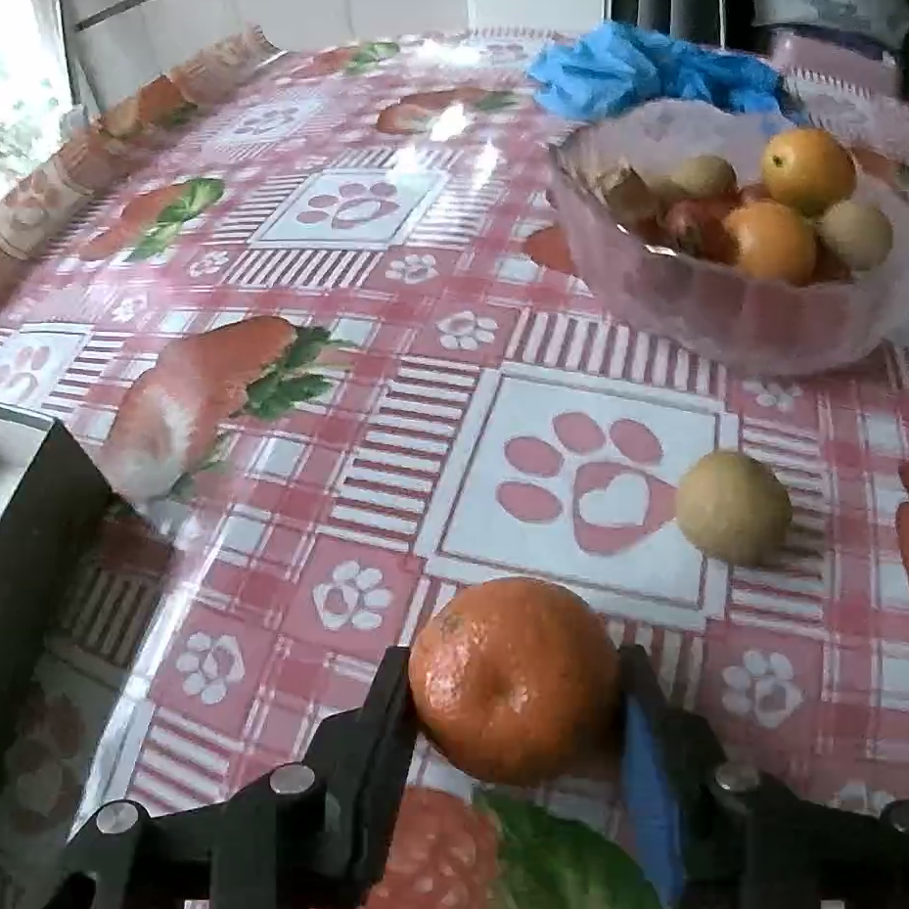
(1) If arms enter from the left and right edges of the photo and the nearer arm always does the grasp, should the left arm take the blue cloth near (615, 68)?
Solution: no
(2) Which border of the frame, right or left, lies nearest the blue cloth near (615, 68)?
Solution: right
